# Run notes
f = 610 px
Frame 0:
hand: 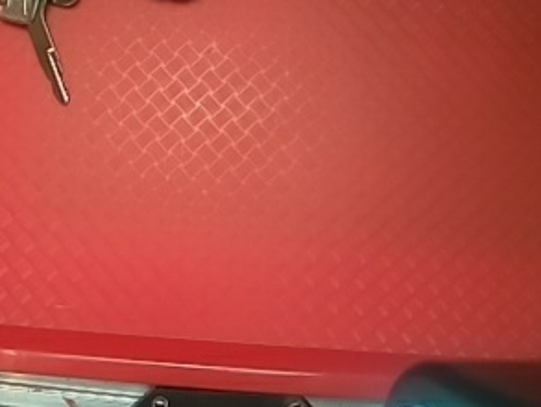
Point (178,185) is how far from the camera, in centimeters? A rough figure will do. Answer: 29
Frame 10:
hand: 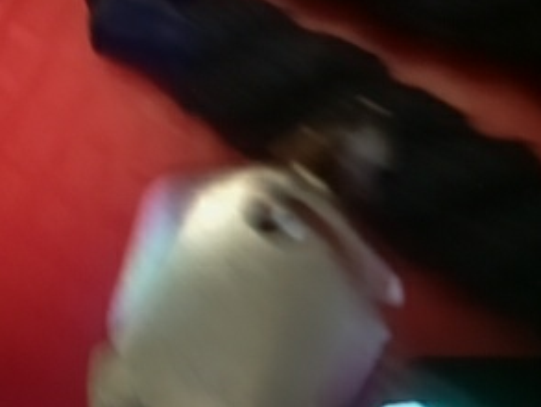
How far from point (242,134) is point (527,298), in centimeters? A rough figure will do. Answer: 4
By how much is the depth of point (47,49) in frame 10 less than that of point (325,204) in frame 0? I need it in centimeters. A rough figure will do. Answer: 22
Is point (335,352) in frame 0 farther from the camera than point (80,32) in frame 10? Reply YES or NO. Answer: YES
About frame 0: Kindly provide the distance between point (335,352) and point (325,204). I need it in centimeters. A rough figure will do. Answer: 7
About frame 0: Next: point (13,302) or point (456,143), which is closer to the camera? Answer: point (13,302)
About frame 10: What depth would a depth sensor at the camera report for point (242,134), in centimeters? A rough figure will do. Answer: 7
